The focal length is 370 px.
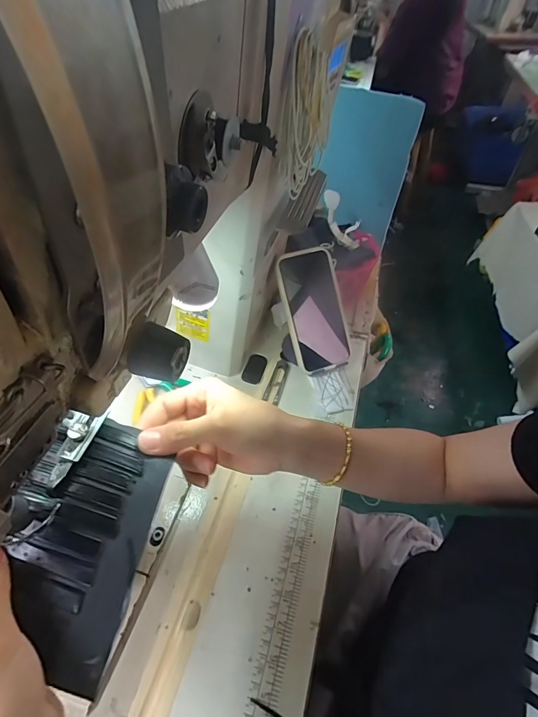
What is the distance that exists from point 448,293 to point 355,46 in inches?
50.61

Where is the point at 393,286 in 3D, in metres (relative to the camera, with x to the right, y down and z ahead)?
(0.640, -0.369, 1.916)

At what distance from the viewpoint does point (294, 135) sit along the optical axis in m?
0.282

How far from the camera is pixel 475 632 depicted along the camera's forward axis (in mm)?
243

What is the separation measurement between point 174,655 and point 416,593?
21.6 cm

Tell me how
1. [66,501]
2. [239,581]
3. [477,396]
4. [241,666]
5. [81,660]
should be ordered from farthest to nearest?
[477,396], [239,581], [241,666], [66,501], [81,660]

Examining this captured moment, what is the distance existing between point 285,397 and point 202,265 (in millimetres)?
315

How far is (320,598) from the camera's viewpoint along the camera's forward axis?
0.353 m

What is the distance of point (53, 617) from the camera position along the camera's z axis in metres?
0.198

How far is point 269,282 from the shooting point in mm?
530

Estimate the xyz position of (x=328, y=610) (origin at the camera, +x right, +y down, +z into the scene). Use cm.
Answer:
(8.0, 33.8, 50.0)

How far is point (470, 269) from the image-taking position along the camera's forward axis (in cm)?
191.4

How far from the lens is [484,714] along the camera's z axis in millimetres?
209

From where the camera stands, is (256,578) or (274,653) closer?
(274,653)

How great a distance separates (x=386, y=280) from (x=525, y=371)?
2.761ft

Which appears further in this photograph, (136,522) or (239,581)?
(239,581)

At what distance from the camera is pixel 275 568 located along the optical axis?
372 millimetres

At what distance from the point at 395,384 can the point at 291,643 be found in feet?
4.265

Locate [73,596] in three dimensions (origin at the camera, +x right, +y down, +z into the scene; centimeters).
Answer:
(-10.6, 12.9, 20.3)

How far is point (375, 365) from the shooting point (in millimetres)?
663

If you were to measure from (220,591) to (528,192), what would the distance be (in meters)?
1.942

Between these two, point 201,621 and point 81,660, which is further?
point 201,621

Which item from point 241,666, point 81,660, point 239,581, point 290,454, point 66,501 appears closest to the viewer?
point 81,660
